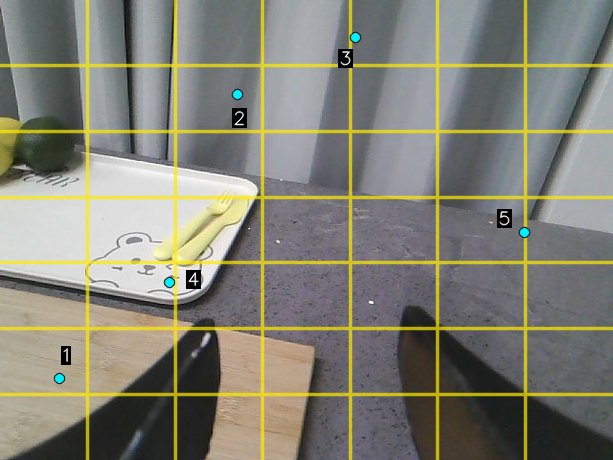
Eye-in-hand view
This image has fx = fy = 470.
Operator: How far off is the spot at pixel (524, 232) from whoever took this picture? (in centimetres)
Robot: About 64.1 cm.
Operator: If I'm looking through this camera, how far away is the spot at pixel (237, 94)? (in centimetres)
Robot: About 71.1 cm.
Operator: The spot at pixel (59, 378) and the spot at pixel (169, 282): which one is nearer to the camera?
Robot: The spot at pixel (59, 378).
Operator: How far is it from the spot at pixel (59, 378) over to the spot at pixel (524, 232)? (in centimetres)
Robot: About 56.7 cm.
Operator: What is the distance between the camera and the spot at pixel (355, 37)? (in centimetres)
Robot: About 63.5 cm.
